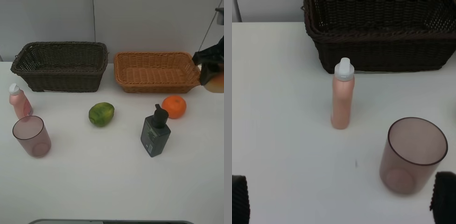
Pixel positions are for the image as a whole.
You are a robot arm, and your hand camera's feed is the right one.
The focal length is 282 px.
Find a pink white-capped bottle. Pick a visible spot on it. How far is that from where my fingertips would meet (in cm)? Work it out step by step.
Where the fingertips would meet: at (340, 183), depth ≈ 12.4 cm
Pink white-capped bottle: at (342, 94), depth ≈ 41.0 cm
Forward = object depth − fingertip depth = 41.0 − 12.4 = 28.6 cm
Right of the fingertips ≈ 1.2 cm
Down from the fingertips ≈ -5.8 cm
Total distance = √(forward² + right² + down²) = √(28.6² + 1.2² + (-5.8)²) = 29.2 cm
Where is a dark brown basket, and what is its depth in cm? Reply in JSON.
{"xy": [386, 46], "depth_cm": 49.7}
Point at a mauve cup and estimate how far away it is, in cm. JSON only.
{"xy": [412, 155], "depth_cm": 40.1}
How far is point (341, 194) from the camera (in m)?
0.400
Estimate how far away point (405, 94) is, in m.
0.528
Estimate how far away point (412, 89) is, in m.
0.536
